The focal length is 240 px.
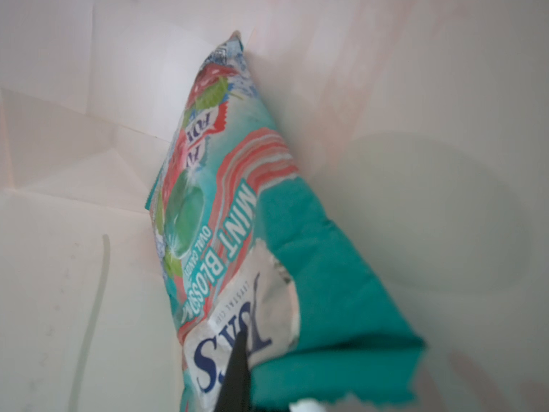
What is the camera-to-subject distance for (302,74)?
0.12 metres

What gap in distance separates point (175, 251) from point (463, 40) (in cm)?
14.2

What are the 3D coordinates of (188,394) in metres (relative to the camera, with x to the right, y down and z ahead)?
(-0.041, 0.084, 0.111)

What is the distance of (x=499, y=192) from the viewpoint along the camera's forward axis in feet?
0.27

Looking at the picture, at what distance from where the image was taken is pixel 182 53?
167 mm

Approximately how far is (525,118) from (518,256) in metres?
0.04

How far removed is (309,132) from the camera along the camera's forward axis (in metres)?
0.12

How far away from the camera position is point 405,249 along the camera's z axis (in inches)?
3.84

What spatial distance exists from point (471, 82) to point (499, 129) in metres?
0.02

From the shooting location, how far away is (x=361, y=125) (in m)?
0.10

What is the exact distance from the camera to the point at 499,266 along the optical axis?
0.08 metres

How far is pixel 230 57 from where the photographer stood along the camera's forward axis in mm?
132

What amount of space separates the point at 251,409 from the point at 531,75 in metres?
0.12

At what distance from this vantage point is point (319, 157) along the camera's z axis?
4.49 inches

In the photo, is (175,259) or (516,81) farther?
(175,259)

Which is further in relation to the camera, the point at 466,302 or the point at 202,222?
the point at 202,222

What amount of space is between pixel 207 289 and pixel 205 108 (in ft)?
0.28

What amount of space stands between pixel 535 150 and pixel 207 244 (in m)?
0.12

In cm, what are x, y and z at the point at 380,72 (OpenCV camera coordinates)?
(4.0, -4.8, 9.8)

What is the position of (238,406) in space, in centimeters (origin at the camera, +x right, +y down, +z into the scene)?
(-0.9, 4.7, 6.0)

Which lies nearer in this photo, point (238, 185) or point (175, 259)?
point (238, 185)
